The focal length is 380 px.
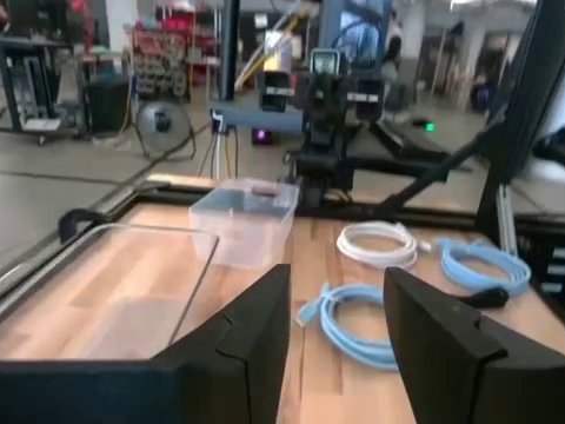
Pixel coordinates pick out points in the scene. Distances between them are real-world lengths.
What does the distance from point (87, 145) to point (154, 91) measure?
0.984 metres

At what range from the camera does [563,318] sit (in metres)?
0.436

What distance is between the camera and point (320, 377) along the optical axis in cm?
35.2

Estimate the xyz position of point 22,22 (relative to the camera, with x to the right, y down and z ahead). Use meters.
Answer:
(-2.084, -1.519, 3.168)

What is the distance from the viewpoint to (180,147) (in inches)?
122.22

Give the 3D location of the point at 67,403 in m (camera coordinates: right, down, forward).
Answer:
(-0.021, 0.019, 0.037)

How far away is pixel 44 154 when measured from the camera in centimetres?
278.3

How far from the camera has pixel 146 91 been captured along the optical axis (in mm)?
3676

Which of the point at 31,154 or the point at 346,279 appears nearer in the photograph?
the point at 346,279

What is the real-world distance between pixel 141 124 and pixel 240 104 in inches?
101.12

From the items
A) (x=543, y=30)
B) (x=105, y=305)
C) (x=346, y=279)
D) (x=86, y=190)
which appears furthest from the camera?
(x=86, y=190)

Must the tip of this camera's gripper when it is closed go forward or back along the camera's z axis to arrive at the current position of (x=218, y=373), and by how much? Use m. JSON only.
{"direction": "back", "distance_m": 0.059}

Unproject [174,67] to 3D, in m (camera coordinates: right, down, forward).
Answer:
(-1.013, -1.362, 3.658)

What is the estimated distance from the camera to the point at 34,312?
405 millimetres

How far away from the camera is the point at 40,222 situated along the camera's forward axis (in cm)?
205.9

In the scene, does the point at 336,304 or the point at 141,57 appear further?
the point at 141,57

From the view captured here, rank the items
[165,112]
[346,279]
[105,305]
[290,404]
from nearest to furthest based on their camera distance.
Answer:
[290,404] < [105,305] < [346,279] < [165,112]

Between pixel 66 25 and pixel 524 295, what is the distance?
402.3cm

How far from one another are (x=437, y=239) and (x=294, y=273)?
298 millimetres

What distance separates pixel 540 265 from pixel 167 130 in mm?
3081

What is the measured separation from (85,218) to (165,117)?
294.6cm

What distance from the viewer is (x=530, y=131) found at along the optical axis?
2.152ft

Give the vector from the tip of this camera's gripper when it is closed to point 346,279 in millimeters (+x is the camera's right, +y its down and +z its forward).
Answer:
(65, 66, 371)

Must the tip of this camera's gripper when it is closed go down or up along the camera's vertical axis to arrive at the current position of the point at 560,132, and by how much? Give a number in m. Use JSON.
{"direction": "up", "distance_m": 0.209}

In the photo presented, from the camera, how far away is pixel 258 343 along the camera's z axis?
66 millimetres

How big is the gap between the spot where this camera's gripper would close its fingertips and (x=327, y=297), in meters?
0.335

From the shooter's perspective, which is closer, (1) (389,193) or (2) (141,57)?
(1) (389,193)
